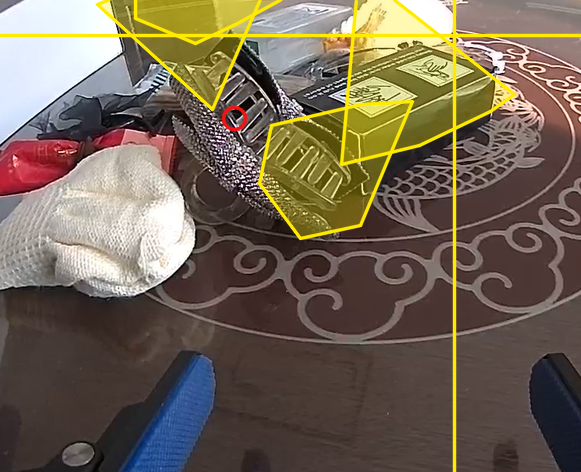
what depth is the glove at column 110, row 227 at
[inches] Approx. 6.7 in.
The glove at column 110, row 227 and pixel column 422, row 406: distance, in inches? Approx. 5.0 in.
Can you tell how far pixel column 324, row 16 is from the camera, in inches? Approx. 12.9 in.
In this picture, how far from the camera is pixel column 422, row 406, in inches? Approx. 5.4 in.
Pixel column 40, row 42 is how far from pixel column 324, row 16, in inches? Approx. 10.1 in.
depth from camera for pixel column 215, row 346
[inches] Approx. 6.6 in.
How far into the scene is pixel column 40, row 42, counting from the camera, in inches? Approx. 14.0 in.
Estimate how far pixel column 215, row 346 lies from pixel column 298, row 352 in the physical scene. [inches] Approx. 1.2 in.
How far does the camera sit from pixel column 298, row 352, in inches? Approx. 6.3 in.
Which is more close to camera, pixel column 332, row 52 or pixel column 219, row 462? Pixel column 219, row 462.
